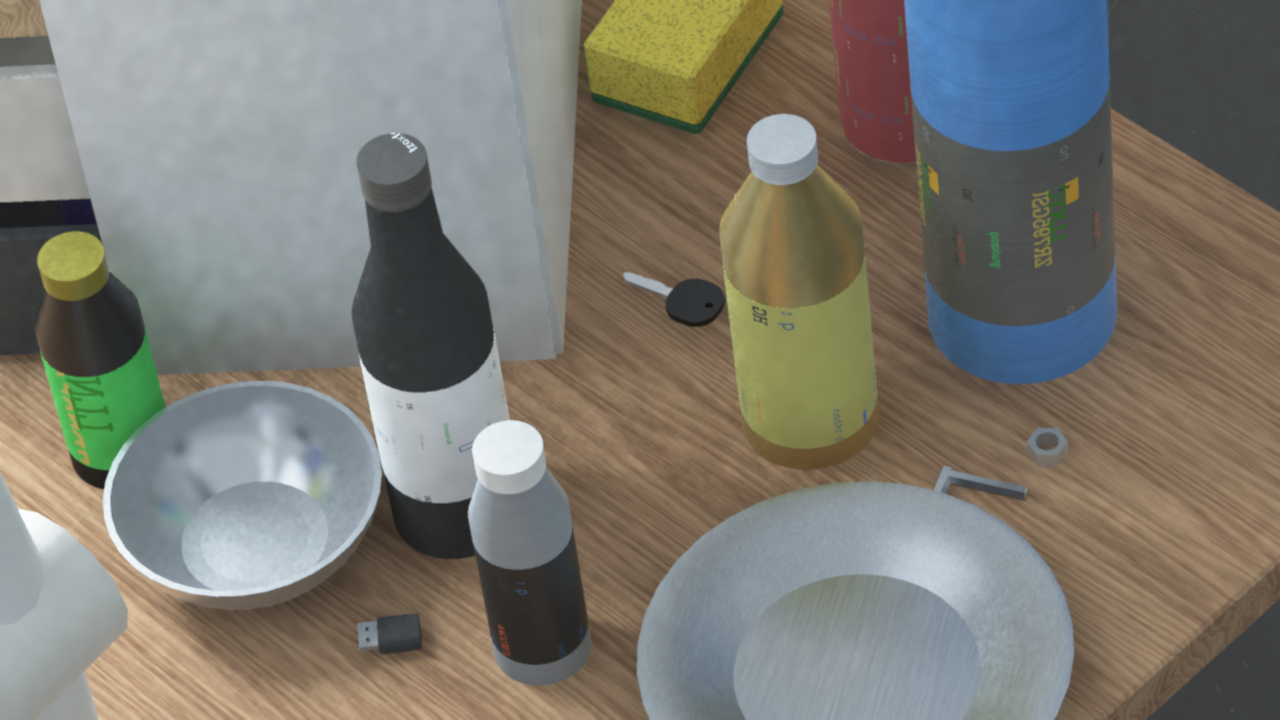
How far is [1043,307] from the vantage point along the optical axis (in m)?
2.208

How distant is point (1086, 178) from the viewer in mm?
2162

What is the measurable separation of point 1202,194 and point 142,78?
1.688ft

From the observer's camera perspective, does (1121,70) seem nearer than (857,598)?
No

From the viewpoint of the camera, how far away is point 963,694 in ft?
6.974

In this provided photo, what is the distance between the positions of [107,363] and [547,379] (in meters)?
0.213

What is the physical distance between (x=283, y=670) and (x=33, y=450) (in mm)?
187

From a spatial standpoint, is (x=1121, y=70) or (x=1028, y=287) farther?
(x=1121, y=70)

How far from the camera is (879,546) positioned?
2.178 m

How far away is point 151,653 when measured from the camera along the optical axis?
2189mm

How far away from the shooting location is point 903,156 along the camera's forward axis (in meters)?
2.336

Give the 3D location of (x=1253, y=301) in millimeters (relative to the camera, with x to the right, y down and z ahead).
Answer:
(285, -27, 2266)

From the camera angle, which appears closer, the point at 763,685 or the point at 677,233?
the point at 763,685

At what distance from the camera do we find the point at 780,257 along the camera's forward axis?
212.5cm

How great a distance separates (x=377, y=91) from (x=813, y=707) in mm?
332

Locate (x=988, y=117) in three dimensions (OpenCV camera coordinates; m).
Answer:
(0.151, -0.105, 2.116)

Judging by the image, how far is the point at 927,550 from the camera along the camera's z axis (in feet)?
7.128
